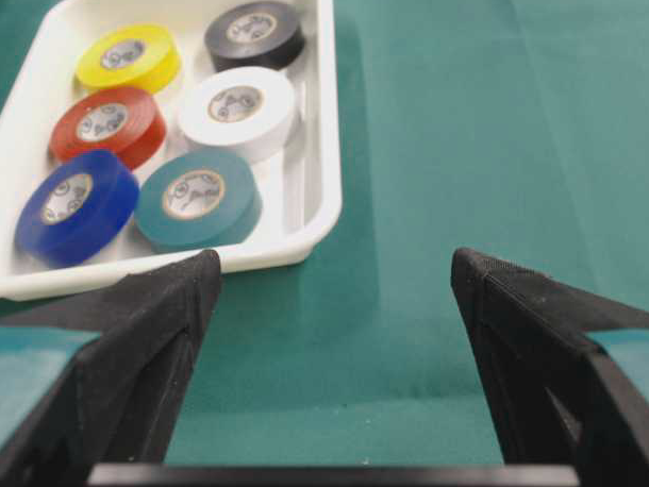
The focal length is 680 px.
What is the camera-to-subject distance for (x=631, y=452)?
0.084m

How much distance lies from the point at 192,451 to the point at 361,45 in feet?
1.014

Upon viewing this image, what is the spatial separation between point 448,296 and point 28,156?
0.285 meters

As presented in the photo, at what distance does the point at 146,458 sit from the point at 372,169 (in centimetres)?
29.7

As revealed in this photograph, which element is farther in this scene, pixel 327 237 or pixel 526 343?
pixel 327 237

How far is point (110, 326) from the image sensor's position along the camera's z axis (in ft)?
0.358

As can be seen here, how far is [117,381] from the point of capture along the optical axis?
11.4cm

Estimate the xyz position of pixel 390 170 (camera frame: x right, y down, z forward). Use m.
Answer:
(0.039, -0.043, 0.401)

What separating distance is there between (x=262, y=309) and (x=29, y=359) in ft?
0.850

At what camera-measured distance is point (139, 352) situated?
0.120 m

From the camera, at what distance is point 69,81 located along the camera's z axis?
1.669 ft

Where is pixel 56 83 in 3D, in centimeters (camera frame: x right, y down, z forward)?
(-19.7, -11.8, 49.3)

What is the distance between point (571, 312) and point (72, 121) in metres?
0.418

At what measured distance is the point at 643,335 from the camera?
0.322 feet

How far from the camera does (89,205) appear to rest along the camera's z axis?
376 mm

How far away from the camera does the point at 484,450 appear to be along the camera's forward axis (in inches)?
11.25

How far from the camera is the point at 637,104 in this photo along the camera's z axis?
39.8cm

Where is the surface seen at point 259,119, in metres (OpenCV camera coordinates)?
(-0.041, -0.077, 0.419)

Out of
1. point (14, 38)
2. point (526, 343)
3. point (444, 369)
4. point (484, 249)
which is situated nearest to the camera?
point (526, 343)

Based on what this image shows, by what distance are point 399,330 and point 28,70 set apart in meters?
0.327

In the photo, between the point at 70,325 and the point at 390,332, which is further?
the point at 390,332

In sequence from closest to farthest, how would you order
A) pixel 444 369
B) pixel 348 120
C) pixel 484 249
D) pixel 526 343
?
1. pixel 526 343
2. pixel 444 369
3. pixel 484 249
4. pixel 348 120

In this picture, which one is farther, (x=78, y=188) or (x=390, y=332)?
(x=78, y=188)
